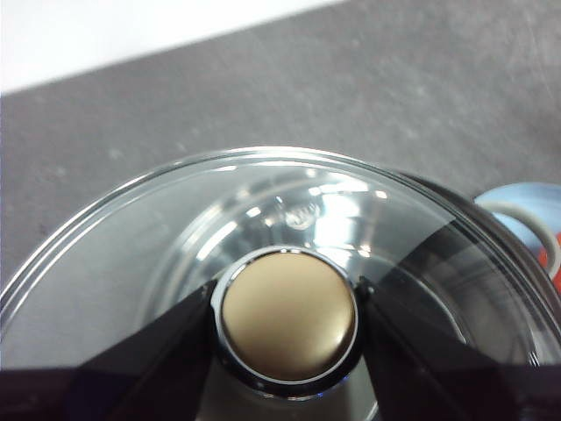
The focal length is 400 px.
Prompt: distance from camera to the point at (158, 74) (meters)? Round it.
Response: It's about 0.60m away.

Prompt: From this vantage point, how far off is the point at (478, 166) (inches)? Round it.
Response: Depth: 19in.

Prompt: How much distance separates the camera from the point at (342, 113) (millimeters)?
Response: I'd estimate 533mm.

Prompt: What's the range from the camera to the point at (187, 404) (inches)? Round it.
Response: The point at (187, 404) sits about 4in away.

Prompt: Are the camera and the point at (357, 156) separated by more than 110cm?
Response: no

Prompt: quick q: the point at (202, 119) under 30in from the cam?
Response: yes

